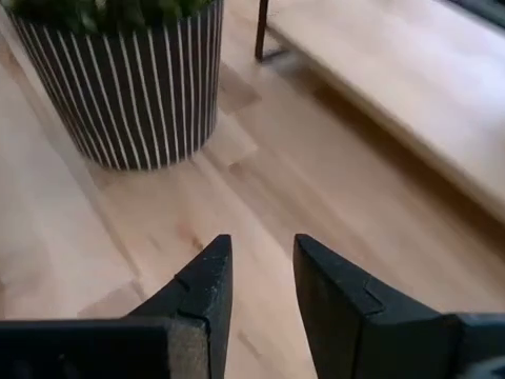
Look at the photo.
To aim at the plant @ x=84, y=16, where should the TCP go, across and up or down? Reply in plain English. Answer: Slide 8.5 centimeters left and 7.7 centimeters up.
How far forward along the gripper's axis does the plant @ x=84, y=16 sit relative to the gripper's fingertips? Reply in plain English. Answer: 9.0 centimeters.
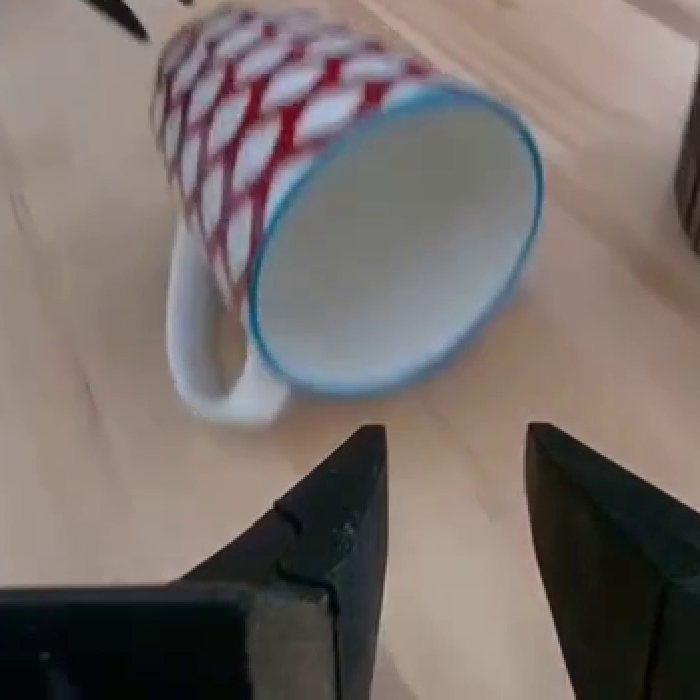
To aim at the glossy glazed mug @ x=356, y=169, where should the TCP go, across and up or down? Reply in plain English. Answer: Slide 2.1 centimeters left and 4.1 centimeters up.
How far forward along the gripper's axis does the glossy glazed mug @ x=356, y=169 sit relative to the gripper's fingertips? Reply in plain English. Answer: 5.0 centimeters.
